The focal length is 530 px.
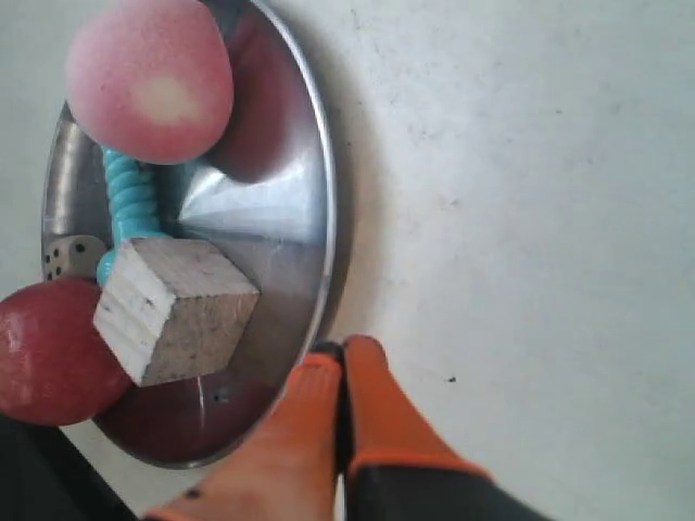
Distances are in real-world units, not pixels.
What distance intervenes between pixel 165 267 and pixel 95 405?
0.102 m

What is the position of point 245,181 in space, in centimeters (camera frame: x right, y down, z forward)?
(-5.1, -2.9, 27.3)

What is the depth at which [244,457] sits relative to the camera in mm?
72

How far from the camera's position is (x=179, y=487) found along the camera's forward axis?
0.303m

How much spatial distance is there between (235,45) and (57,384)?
19.6 cm

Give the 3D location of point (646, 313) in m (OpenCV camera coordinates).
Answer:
(0.090, 0.023, 0.163)

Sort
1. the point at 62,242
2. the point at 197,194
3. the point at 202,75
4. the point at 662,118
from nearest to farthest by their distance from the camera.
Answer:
the point at 662,118, the point at 202,75, the point at 197,194, the point at 62,242

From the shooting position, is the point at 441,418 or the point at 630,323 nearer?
the point at 630,323

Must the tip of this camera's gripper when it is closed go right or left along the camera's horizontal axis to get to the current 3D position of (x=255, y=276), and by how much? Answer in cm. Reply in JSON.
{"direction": "left", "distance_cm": 4.5}

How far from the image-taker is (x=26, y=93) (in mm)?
460

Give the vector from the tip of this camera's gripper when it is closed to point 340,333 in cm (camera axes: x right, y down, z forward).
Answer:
(-0.2, 1.1, 11.6)

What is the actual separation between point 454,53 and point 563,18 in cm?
4.0

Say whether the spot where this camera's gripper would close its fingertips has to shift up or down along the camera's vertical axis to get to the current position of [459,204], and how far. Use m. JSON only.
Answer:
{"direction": "up", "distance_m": 0.044}

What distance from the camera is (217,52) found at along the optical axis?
0.843 feet

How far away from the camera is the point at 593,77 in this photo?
17.6cm

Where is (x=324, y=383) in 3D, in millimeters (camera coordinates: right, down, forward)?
(-4, 26, 95)

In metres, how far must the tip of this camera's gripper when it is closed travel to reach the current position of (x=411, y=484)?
0.054

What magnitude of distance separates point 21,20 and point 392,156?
1.392 feet

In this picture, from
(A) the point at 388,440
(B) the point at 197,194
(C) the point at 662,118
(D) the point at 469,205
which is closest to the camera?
(A) the point at 388,440

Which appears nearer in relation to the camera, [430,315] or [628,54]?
[628,54]

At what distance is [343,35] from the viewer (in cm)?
23.9

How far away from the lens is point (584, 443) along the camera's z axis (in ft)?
0.565

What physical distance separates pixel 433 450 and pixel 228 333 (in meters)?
0.202

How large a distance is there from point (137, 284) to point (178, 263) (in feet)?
0.069

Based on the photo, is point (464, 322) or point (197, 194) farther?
point (197, 194)

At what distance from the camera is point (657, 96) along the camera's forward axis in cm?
16.4

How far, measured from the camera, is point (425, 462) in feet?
0.237
